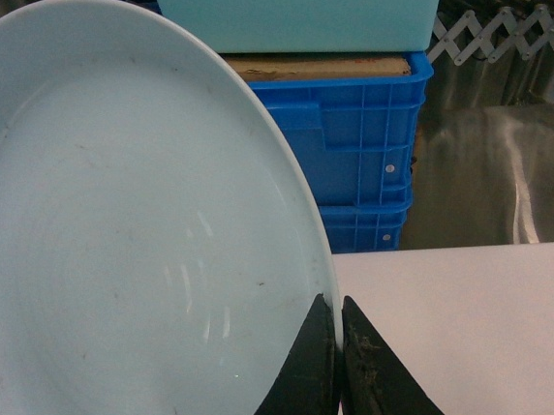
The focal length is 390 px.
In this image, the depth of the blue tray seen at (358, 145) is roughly 42 cm.
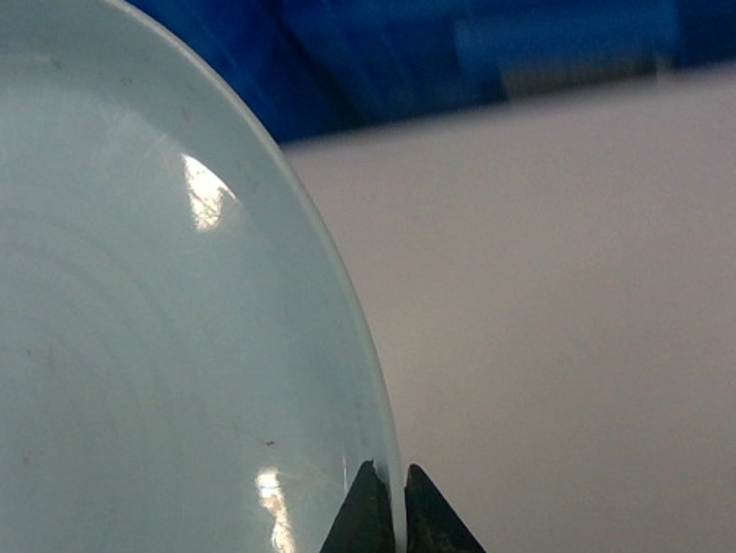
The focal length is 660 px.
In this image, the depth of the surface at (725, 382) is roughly 23 cm.
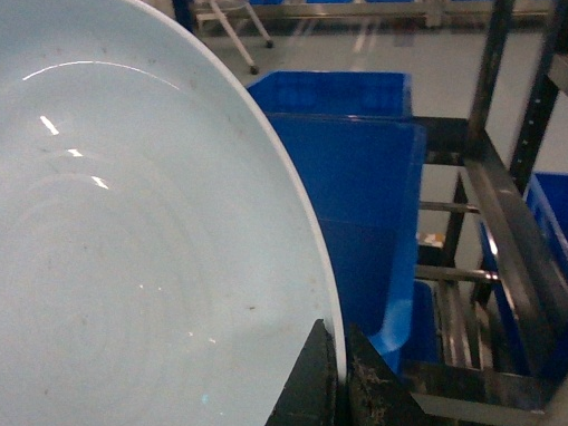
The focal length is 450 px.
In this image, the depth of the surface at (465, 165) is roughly 90 cm.
